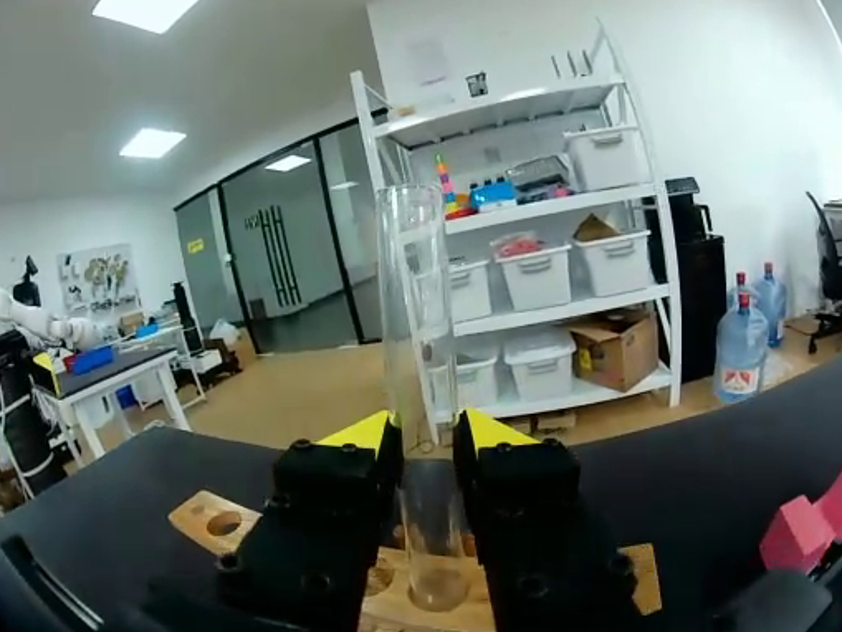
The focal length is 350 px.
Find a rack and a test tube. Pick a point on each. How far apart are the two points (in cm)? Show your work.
Rack: pixel (602, 98), depth: about 133.7 cm
Test tube: pixel (412, 244), depth: about 10.0 cm
Gap in the image plane: about 116.0 cm
Depth gap = 133.7 - 10.0 = 123.7 cm
Distance = sqrt(gap in the image plane^2 + depth gap^2) = sqrt(116.0^2 + 123.7^2) = 169.6 cm
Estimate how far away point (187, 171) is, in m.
3.703
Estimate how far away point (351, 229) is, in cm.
336.2
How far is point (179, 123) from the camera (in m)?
2.654
